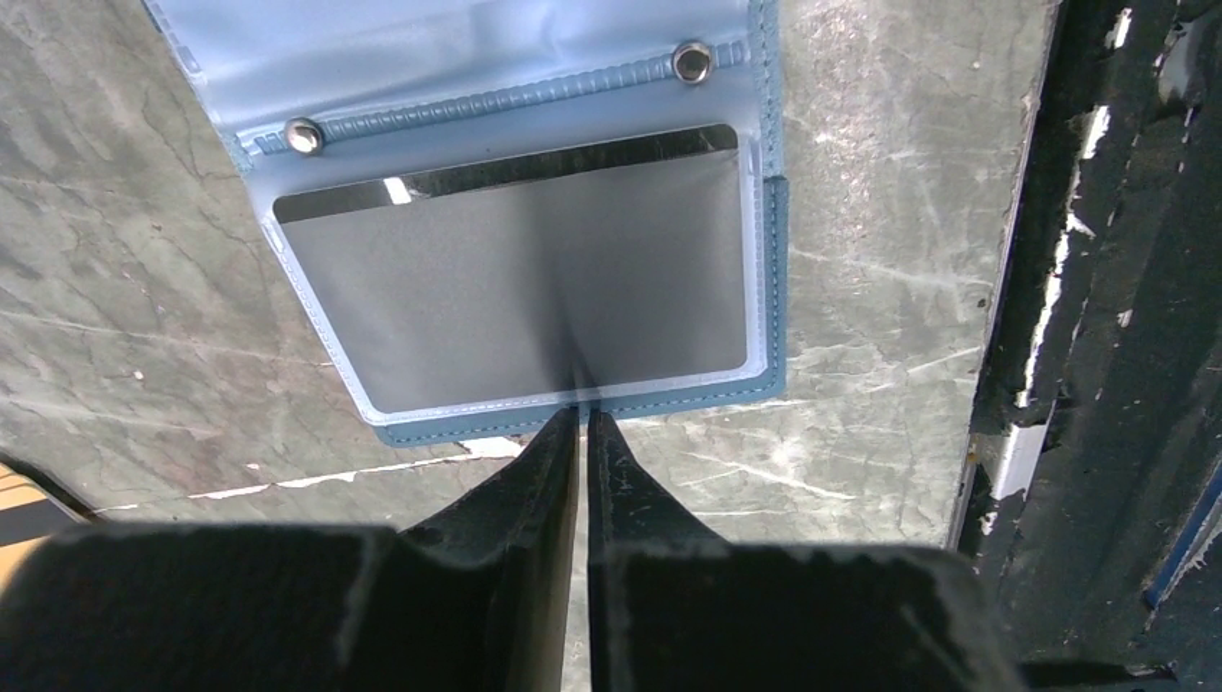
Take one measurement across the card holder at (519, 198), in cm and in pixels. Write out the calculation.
True span ≈ 10.0 cm
Edges: (260, 222), (786, 222)
Span in the image = 786 − 260 = 526 px
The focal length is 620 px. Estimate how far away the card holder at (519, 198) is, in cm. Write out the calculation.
Depth = focal length × true span ÷ span in the image = 620 × 10.0 ÷ 526 = 11.8 cm
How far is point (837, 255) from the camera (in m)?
0.136
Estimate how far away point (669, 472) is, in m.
0.175
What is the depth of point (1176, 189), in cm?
12.7
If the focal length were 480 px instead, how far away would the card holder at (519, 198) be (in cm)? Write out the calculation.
Depth = focal length × true span ÷ span in the image = 480 × 10.0 ÷ 526 = 9.1 cm
